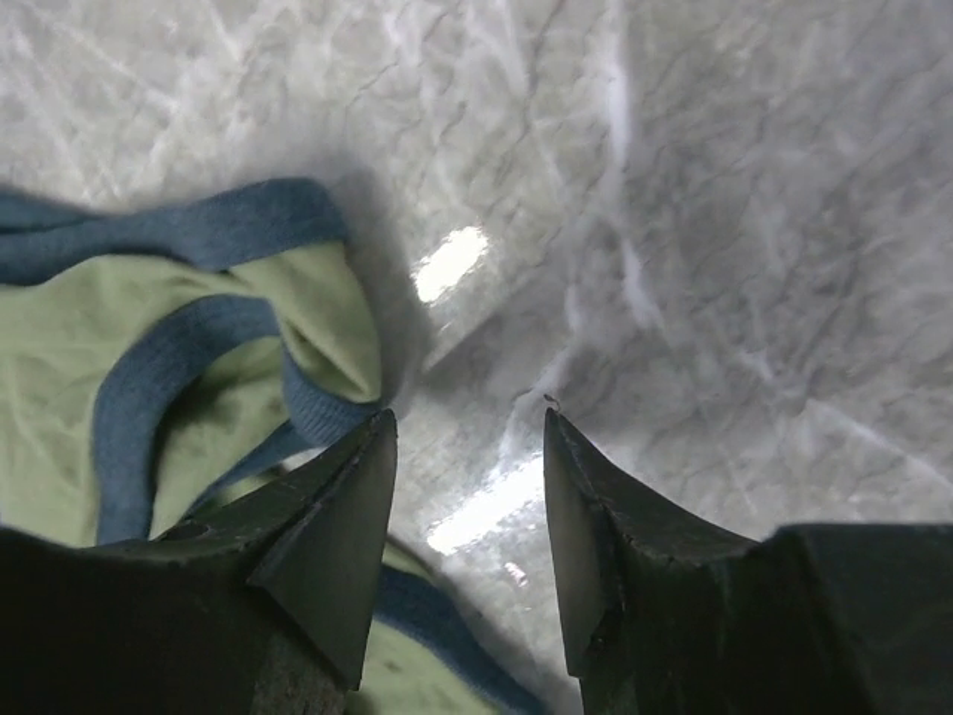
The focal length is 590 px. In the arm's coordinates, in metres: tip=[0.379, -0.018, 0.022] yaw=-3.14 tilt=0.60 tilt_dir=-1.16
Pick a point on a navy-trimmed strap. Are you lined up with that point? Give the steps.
Navy-trimmed strap: at (411, 607)
Spot straight below the gripper: (479, 411)
Offset right in the image ≈ -0.018 m
Offset up in the image ≈ -0.062 m
Image right, in the arm's axes = (cos(yaw), sin(yaw)) = (cos(-3.14), sin(-3.14)) = (-1.000, -0.002)
Image up, in the arm's axes = (-sin(yaw), cos(yaw)) = (0.002, -1.000)
Move = offset right × image right + offset up × image up = -0.018 × (-1.000, -0.002) + (-0.062) × (0.002, -1.000) = (0.018, 0.062) m
New position = tip + move = (0.379, -0.018) + (0.018, 0.062) = (0.397, 0.044) m
Length of the move = √(0.018² + 0.062²) = 0.065 m
Lined up (within 0.02 m)? 0.065 ≥ 0.02, so no
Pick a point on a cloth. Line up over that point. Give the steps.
Cloth: at (186, 346)
Spot straight below the gripper: (479, 411)
Offset right in the image ≈ -0.073 m
Offset up in the image ≈ 0.019 m
Image right, in the arm's axes = (cos(yaw), sin(yaw)) = (cos(-3.14), sin(-3.14)) = (-1.000, -0.002)
Image up, in the arm's axes = (-sin(yaw), cos(yaw)) = (0.002, -1.000)
Move = offset right × image right + offset up × image up = -0.073 × (-1.000, -0.002) + 0.019 × (0.002, -1.000) = (0.073, -0.019) m
New position = tip + move = (0.379, -0.018) + (0.073, -0.019) = (0.452, -0.037) m
Length of the move = √(0.073² + (-0.019)²) = 0.075 m
Lined up before moving (within 0.02 m)? 0.075 ≥ 0.02, so no
